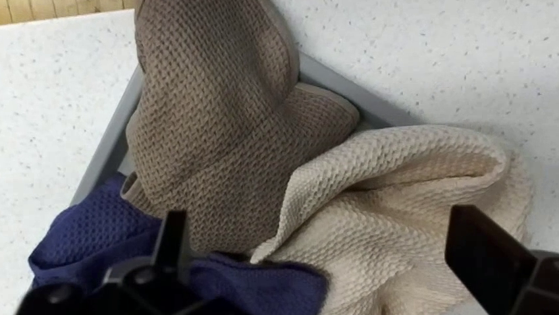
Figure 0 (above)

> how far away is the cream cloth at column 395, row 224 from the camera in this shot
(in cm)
34.4 cm
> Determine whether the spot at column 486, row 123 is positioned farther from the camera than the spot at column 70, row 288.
yes
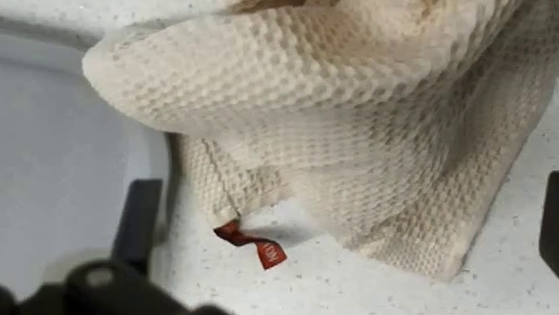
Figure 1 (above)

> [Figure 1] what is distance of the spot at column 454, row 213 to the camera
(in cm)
35.2 cm
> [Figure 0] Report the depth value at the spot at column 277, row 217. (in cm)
34.4 cm
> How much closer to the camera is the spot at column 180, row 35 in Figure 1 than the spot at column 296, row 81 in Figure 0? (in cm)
11.3 cm
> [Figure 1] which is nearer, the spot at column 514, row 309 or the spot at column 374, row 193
the spot at column 374, row 193
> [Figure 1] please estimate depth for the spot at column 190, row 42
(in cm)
24.1 cm
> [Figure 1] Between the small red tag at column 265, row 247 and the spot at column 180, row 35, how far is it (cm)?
13.2 cm
